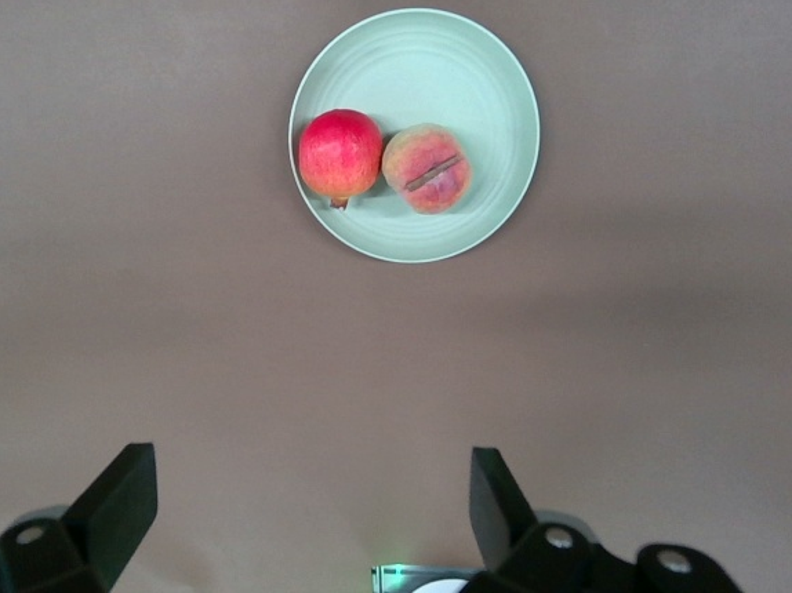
[request] The left gripper takes the green plate located at column 407, row 68 and the right gripper takes the fruit located at column 342, row 145, both held across their width. Which gripper is closed further, left arm or right arm?
[reply] right arm
[request] If you rescaled a life-size picture of the fruit located at column 342, row 145 to the real size of the green plate located at column 407, row 68, would it get smaller?
[reply] no
